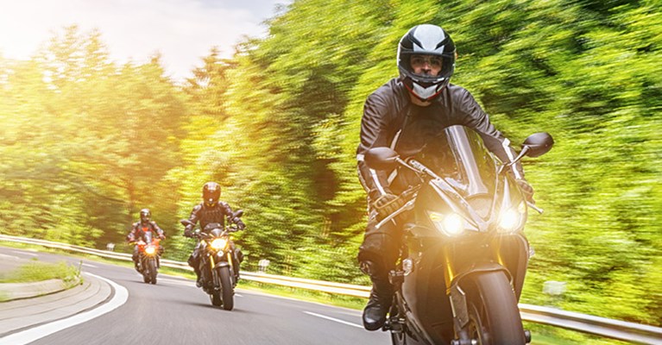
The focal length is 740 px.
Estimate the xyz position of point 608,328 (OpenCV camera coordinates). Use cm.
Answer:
(254, 142, 675)

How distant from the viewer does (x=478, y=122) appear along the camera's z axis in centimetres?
453

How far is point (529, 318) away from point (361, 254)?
4.34 m

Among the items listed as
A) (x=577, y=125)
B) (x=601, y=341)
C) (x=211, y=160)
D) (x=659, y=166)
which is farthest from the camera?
(x=211, y=160)

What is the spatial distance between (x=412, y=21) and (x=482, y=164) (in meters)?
12.7

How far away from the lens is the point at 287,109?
21.9m

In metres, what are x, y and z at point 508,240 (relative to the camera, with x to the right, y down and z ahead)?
(0.85, 0.32, 3.55)

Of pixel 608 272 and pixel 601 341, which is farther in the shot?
pixel 608 272

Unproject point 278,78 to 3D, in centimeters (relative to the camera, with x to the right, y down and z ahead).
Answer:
(-157, -282, 2208)

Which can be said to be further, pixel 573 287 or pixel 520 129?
pixel 520 129

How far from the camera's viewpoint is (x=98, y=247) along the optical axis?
44.1 meters

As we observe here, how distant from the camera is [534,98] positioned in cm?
1341

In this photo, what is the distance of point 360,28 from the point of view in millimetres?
19156

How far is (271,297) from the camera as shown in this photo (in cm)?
1591

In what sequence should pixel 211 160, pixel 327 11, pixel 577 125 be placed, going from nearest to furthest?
pixel 577 125, pixel 327 11, pixel 211 160

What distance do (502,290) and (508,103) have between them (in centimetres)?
1101

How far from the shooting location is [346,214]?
1872 cm

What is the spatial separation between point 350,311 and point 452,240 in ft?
32.1

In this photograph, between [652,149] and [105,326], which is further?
[652,149]

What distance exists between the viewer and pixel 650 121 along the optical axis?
10.8m

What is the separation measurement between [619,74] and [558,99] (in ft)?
4.59

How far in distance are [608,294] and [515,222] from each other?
725 cm

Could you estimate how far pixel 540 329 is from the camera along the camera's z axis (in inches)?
389
